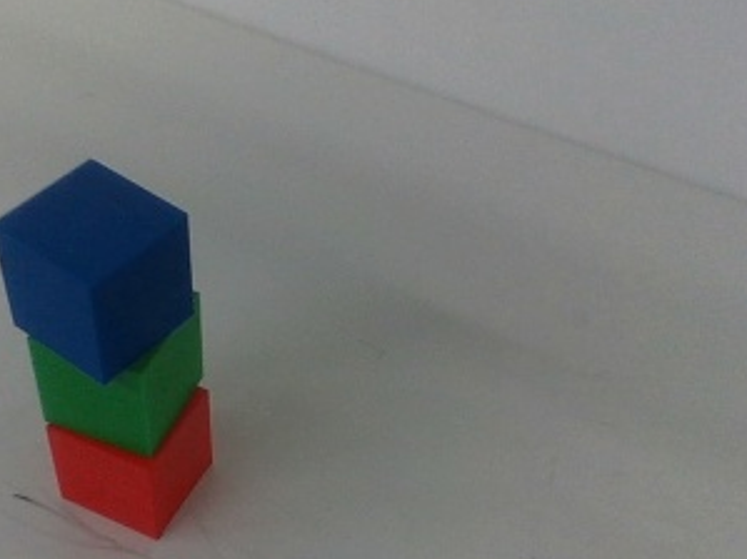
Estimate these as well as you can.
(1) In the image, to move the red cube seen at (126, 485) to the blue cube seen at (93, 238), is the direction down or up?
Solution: up
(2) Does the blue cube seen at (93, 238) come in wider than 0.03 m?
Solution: yes
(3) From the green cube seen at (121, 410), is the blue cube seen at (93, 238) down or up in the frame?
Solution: up
